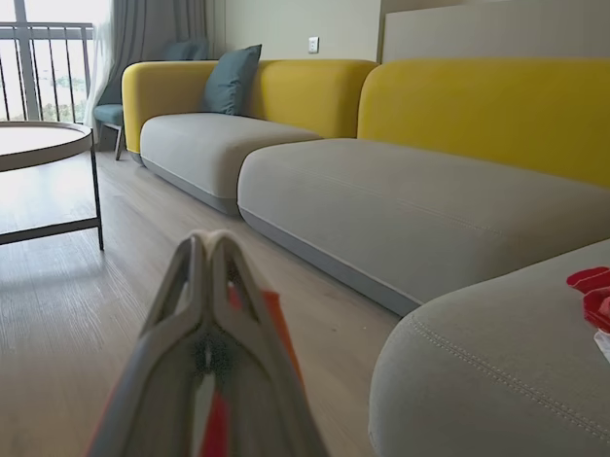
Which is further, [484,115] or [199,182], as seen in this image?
[199,182]

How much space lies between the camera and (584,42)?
1527mm

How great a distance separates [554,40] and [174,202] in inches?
61.84

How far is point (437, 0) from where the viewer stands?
2.240 meters

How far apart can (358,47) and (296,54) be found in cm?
50.4

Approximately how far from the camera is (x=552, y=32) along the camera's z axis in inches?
62.75

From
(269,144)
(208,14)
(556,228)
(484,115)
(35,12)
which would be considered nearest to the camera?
(556,228)

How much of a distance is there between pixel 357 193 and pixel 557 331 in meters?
0.732

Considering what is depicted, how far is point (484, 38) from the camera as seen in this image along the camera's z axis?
5.853 ft

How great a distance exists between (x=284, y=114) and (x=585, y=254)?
66.75 inches

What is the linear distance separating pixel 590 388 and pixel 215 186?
5.122 feet

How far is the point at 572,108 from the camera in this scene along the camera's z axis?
1345mm

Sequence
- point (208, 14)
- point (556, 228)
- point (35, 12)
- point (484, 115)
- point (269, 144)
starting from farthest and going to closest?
point (208, 14) > point (35, 12) > point (269, 144) > point (484, 115) > point (556, 228)

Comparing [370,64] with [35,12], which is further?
[35,12]

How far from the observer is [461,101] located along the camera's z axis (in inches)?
63.10

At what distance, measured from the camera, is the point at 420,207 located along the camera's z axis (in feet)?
3.749

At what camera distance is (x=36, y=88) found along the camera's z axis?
3.084 meters

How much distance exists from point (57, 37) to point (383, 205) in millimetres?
2978

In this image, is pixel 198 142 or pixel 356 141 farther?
pixel 198 142

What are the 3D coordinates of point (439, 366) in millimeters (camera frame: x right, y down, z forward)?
(160, 167, 629)

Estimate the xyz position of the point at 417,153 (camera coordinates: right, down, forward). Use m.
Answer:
(0.338, -0.235, 1.524)

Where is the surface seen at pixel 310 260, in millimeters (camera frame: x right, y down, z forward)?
(11, 97, 1524)

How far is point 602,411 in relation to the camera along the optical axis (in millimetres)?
512
